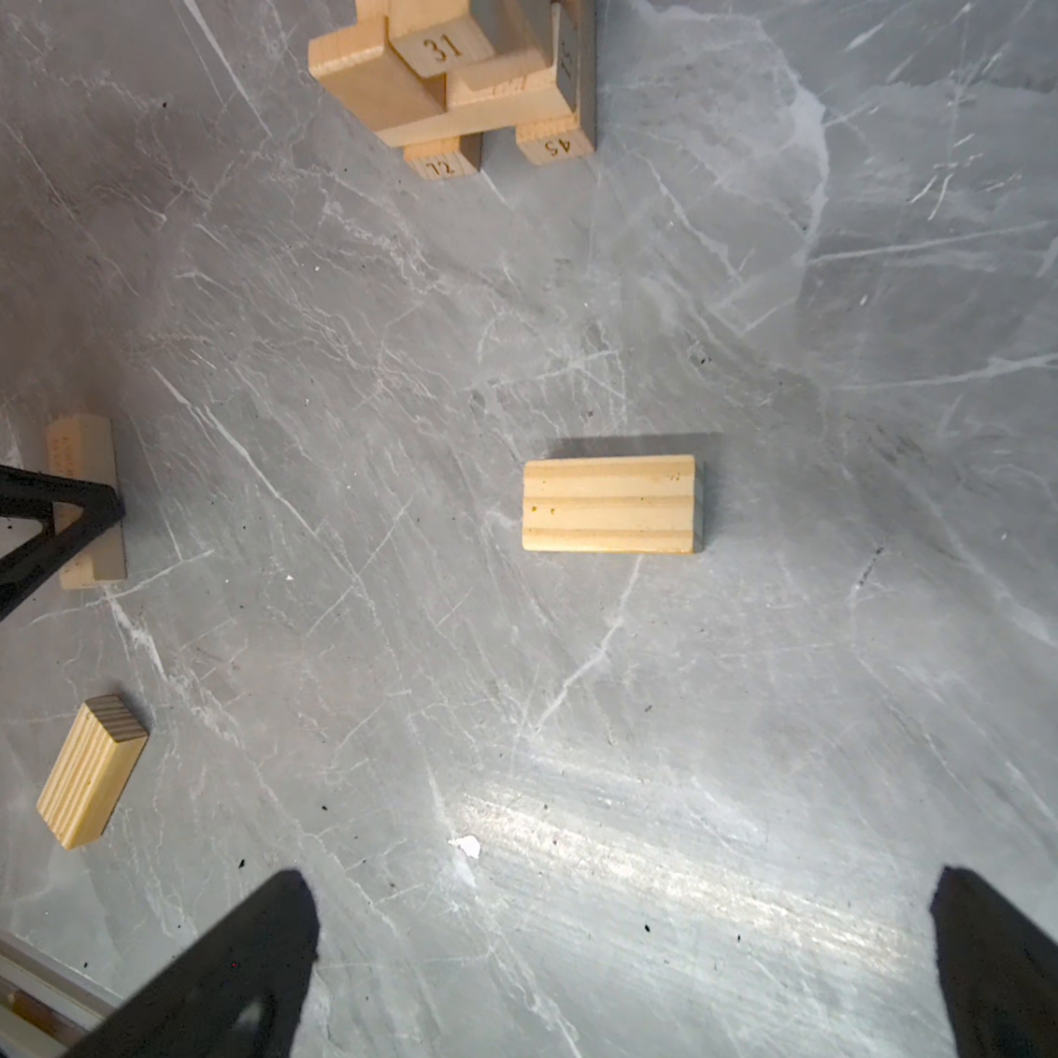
width of the block near (620, 504) (inches) = 1
the block near (620, 504) distance to camera (inches) = 8
